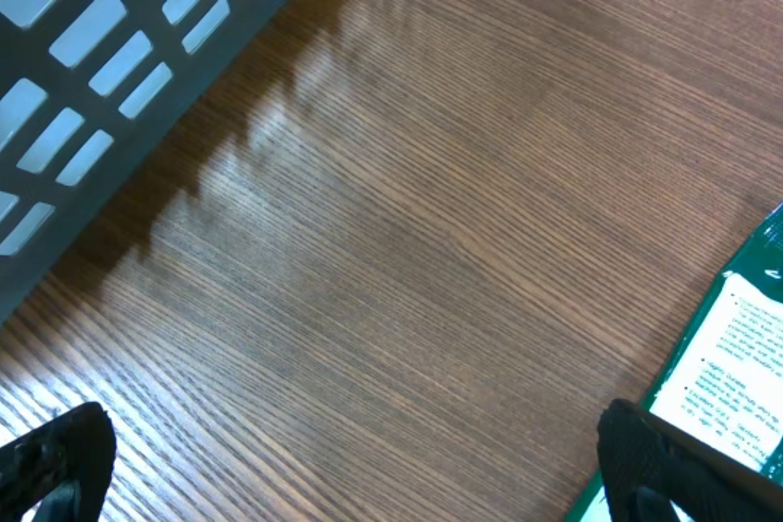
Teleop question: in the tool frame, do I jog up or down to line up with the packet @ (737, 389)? down
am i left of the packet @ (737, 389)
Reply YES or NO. YES
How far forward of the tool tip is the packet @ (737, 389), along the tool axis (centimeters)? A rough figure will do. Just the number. 9
